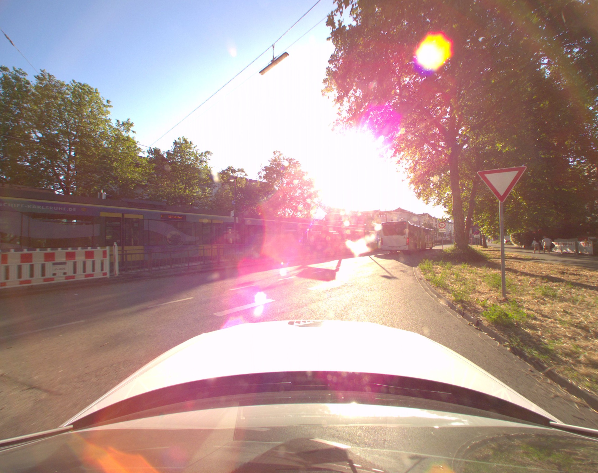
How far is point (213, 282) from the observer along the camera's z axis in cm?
775

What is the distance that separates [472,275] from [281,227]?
12615 mm

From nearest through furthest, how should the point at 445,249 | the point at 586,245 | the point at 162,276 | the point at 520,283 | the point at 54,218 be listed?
the point at 520,283, the point at 162,276, the point at 54,218, the point at 445,249, the point at 586,245

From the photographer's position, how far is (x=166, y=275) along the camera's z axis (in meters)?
8.43

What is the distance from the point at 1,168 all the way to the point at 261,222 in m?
26.4

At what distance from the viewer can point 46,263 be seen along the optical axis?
629cm

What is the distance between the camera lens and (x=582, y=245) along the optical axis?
18.4 m

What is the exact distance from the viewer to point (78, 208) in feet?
29.1

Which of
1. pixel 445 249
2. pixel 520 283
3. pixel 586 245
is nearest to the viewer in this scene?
pixel 520 283

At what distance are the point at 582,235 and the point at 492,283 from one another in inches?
990

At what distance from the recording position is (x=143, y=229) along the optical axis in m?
10.6

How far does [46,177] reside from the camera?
69.9 ft

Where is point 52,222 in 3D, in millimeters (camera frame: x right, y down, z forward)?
(-9331, -449, 8336)

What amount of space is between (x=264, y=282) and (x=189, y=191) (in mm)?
26472

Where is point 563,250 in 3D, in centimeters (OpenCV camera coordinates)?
(2424, 145, 2081)

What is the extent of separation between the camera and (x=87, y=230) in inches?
356

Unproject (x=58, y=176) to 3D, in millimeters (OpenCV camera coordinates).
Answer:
(-23888, -5653, 21837)

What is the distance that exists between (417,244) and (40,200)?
25.9m

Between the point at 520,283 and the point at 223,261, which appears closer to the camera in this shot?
the point at 520,283

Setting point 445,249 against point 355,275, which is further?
point 445,249

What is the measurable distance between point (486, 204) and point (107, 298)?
28301 mm

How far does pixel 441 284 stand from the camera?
629 centimetres

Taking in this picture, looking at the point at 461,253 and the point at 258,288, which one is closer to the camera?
the point at 258,288
